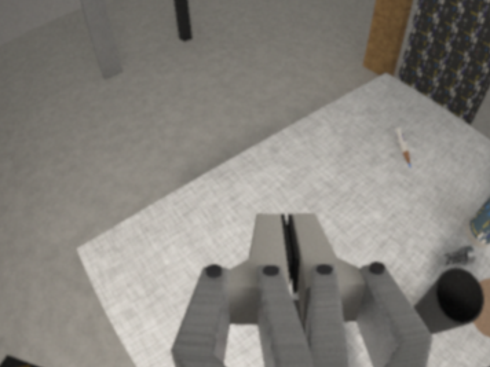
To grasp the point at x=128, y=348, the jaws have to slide left.
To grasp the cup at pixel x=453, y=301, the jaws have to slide right.
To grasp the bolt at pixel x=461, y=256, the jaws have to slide right.
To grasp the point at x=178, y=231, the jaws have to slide left.
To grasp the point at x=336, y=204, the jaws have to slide right.
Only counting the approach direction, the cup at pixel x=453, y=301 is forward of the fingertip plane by 0.169 metres.
